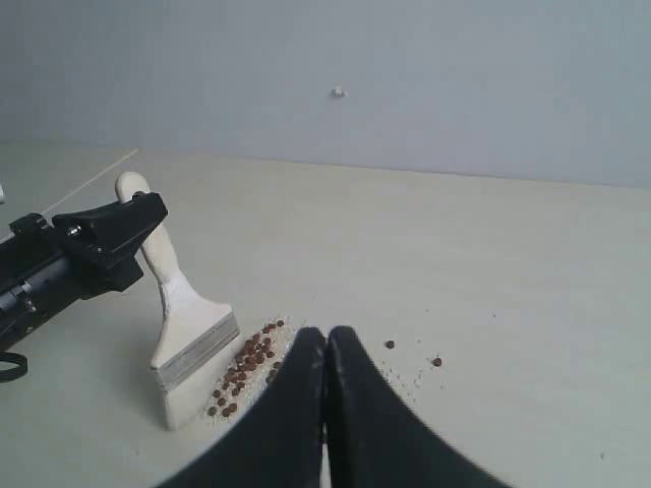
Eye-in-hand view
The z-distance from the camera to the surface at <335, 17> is 67.5cm.
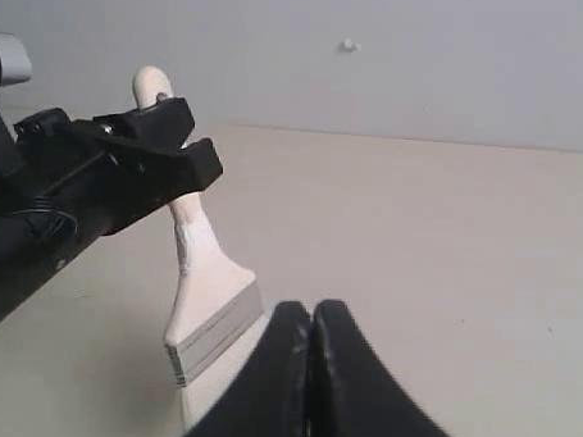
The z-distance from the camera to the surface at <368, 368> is 9.2cm.
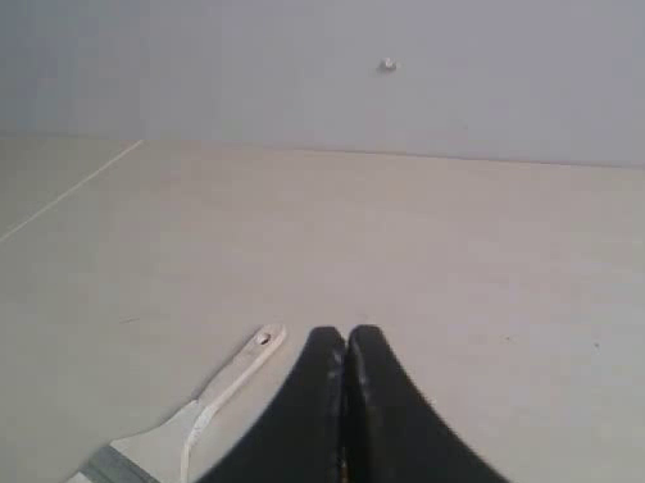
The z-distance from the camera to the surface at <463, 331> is 52.9cm.
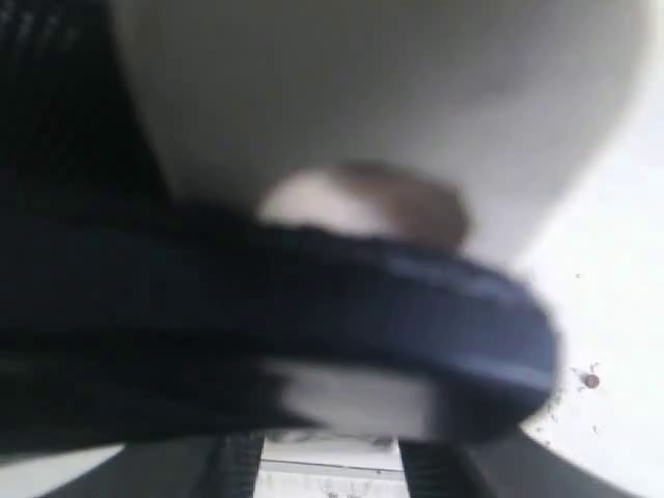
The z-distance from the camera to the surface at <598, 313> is 31.9cm.
